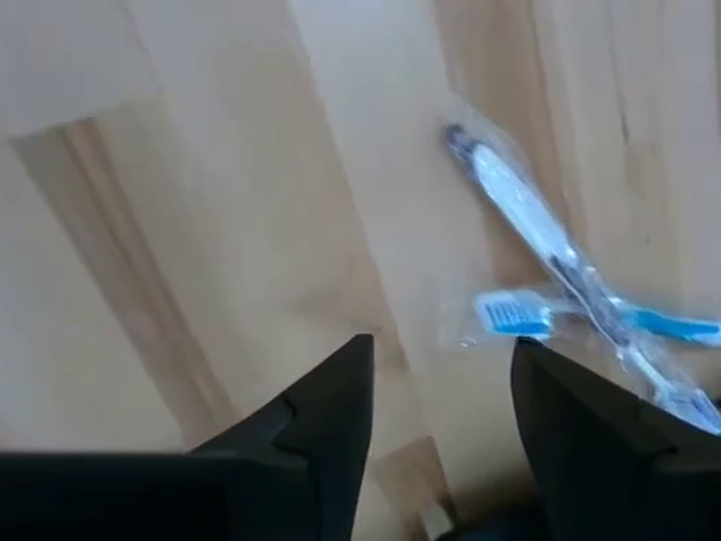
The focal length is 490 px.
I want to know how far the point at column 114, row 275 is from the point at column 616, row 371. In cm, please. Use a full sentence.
In the real scene, the point at column 114, row 275 and the point at column 616, row 371 are separated by 20.6 cm, point to point.
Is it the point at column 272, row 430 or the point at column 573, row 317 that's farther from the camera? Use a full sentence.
Measured from the camera, the farther of the point at column 272, row 430 and the point at column 573, row 317 is the point at column 573, row 317.
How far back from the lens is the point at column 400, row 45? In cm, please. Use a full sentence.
The range from the camera to the point at column 400, row 45 is 15.4 cm.
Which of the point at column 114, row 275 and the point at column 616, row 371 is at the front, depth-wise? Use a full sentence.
In the depth comparison of the point at column 114, row 275 and the point at column 616, row 371, the closer one is the point at column 114, row 275.
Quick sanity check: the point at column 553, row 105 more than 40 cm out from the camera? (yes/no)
no
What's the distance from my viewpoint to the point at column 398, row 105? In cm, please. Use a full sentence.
The camera is separated from the point at column 398, row 105 by 16.0 cm.
